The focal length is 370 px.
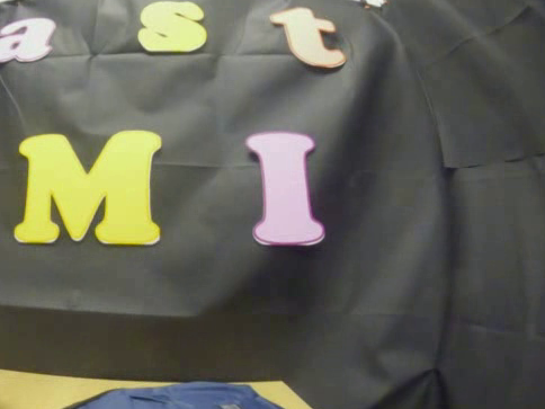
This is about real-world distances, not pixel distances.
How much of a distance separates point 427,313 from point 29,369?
1.018 meters

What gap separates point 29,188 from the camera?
717mm

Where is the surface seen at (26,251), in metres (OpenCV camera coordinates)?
(-0.557, 0.107, 0.673)

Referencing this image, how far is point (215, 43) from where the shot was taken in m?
0.972

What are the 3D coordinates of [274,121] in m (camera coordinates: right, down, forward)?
(0.019, -0.242, 0.913)

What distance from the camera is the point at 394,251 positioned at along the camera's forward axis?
2.875 ft

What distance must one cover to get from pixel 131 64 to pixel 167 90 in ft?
0.477

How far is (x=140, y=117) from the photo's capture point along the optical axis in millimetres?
845

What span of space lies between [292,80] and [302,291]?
627 millimetres

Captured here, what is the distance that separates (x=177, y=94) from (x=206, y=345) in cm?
71.7

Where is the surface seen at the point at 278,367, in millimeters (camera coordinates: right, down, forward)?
(40, 440, 802)

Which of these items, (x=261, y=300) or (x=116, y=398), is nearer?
(x=116, y=398)

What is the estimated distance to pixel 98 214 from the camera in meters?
0.749

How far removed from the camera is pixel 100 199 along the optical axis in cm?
75.8

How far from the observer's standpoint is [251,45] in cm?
98.8

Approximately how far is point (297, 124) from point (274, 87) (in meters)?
0.143

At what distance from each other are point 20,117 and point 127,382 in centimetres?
82.7

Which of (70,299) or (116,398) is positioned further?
(70,299)

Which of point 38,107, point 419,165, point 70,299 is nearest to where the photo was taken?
point 70,299

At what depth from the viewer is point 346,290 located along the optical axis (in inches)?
33.13

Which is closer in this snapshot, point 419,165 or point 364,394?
point 364,394

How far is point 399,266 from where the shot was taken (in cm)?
86.9

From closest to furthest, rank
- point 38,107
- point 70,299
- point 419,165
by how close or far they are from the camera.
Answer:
point 70,299
point 38,107
point 419,165
